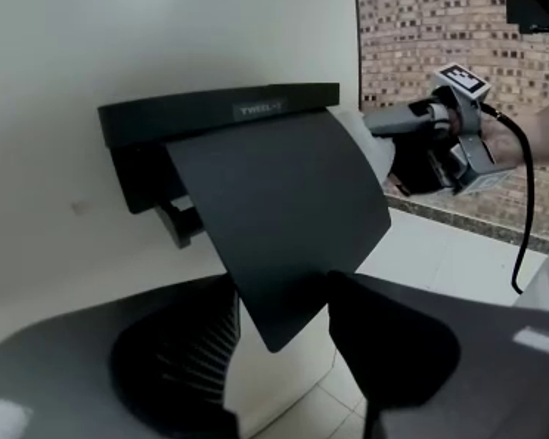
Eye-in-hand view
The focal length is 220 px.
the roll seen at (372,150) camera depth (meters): 0.205
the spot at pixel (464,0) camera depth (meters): 0.769
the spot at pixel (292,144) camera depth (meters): 0.121
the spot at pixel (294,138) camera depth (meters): 0.123
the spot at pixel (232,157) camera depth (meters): 0.108
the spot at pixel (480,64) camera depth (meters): 0.956
